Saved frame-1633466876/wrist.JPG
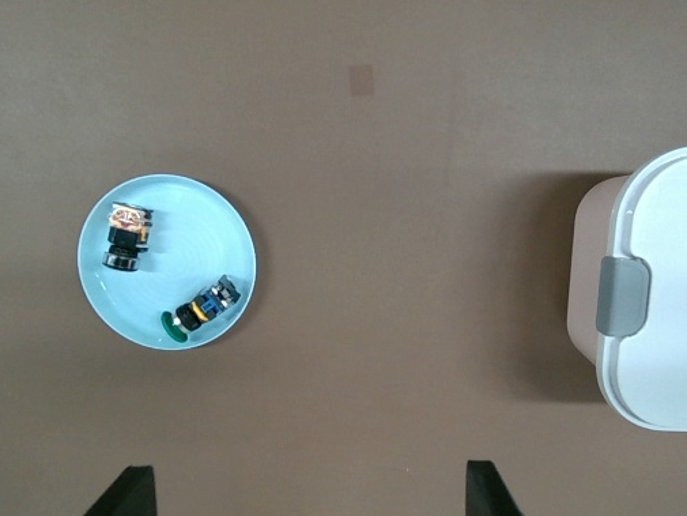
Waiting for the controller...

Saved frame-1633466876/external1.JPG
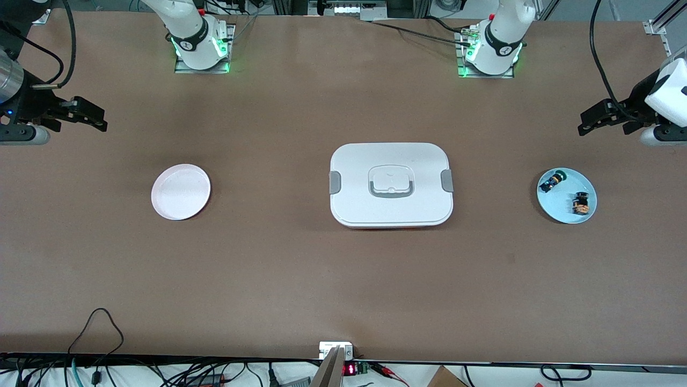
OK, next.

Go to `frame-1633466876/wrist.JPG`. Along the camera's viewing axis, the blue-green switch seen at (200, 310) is 535 mm out.
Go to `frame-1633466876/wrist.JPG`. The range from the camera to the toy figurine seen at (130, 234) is 533 mm.
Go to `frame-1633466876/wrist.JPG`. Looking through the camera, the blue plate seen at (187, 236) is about 561 mm away.
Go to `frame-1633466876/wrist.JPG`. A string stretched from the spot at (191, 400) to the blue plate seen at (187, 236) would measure 186 mm.
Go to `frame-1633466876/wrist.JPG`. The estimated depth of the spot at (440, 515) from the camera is 612 mm.
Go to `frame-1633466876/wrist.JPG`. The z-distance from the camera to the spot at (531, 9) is 533 mm.
